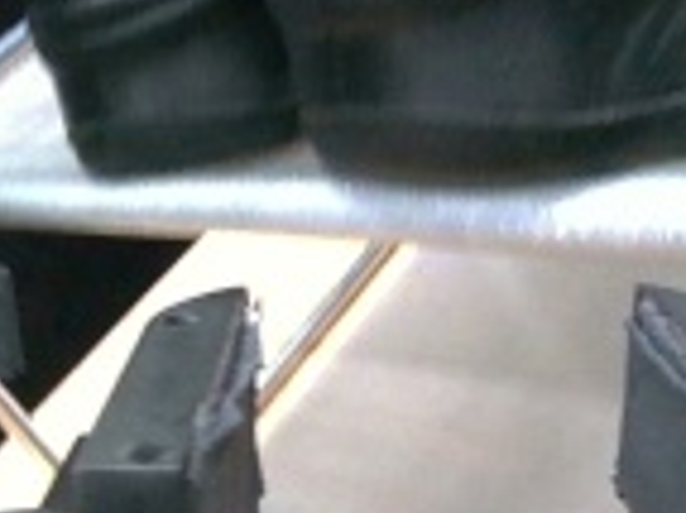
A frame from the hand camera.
Along the camera's viewing axis, the surface at (621, 280) is 43.0 cm out.
The camera depth at the surface at (477, 11) is 13.9 cm.
The camera depth at the surface at (203, 93) is 19.3 cm.
The real-world distance between the surface at (434, 155) and the surface at (520, 385) is approximately 27.5 cm.
